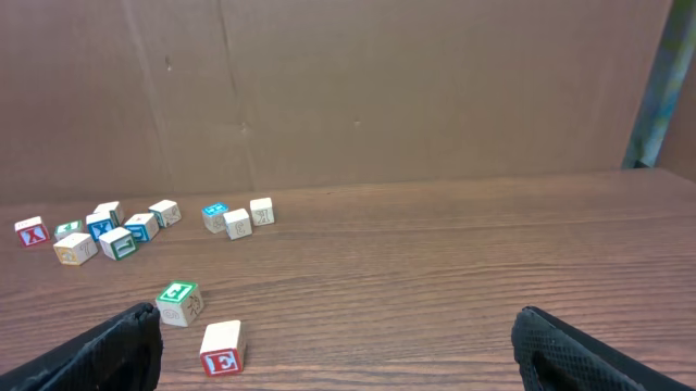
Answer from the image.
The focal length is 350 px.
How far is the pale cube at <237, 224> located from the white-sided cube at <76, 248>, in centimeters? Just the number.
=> 20.3
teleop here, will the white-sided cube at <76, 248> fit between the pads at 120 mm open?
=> yes
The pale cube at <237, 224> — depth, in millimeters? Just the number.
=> 482
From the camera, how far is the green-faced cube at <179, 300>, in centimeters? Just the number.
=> 33.9
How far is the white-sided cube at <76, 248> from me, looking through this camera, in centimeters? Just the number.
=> 45.0
